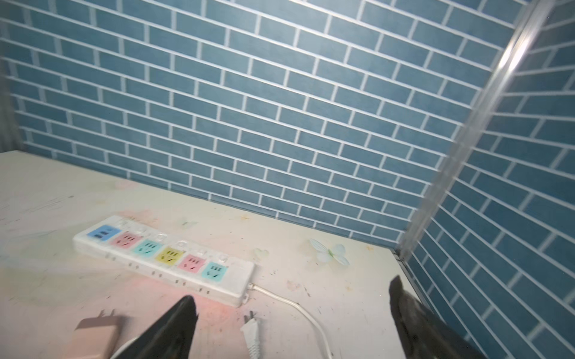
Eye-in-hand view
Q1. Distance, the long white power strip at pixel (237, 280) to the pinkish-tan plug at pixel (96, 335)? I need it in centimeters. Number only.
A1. 18

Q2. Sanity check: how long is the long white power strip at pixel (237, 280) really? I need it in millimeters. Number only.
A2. 309

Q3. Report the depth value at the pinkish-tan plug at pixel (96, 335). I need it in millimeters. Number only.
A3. 245

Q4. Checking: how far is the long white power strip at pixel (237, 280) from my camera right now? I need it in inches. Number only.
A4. 14

